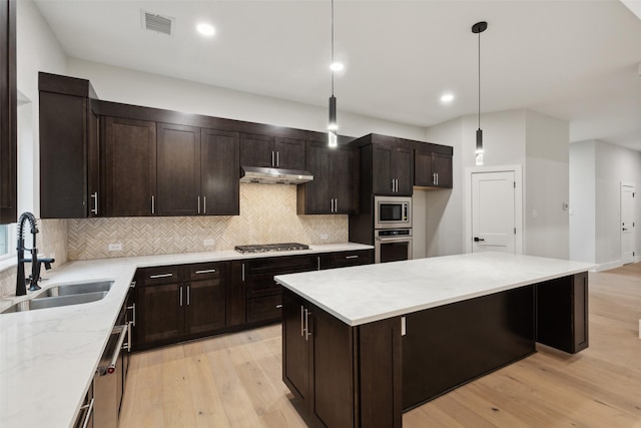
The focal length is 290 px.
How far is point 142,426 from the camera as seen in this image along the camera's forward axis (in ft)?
6.37

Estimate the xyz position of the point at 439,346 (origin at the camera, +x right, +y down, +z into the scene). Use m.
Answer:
(0.89, 0.99, 2.19)

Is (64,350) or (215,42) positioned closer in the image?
(64,350)

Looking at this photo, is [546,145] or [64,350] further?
[546,145]

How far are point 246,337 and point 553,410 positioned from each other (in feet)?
9.15

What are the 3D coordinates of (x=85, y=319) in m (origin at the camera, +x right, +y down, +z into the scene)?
(-1.16, 0.52, 1.44)

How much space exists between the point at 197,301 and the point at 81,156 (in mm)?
1750

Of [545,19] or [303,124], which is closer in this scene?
[545,19]

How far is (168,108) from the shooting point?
359 centimetres

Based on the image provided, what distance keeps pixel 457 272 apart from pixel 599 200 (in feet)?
22.8

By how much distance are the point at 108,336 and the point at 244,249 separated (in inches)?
95.6

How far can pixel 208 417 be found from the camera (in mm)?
2031

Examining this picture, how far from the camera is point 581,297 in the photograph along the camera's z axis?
2.78 metres

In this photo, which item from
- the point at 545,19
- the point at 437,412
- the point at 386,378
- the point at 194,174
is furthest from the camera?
the point at 194,174

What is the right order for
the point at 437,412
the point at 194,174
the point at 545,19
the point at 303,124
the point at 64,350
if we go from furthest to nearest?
1. the point at 303,124
2. the point at 194,174
3. the point at 545,19
4. the point at 437,412
5. the point at 64,350

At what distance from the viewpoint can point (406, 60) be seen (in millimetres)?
3270

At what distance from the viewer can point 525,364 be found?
269 cm

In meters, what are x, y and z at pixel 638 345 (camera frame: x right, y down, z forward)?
(3.34, 1.38, 3.06)

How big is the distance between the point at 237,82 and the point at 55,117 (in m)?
1.96

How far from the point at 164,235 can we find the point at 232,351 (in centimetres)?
163

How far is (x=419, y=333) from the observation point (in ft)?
6.83

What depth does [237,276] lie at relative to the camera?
3373mm

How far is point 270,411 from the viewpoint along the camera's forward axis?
2094mm
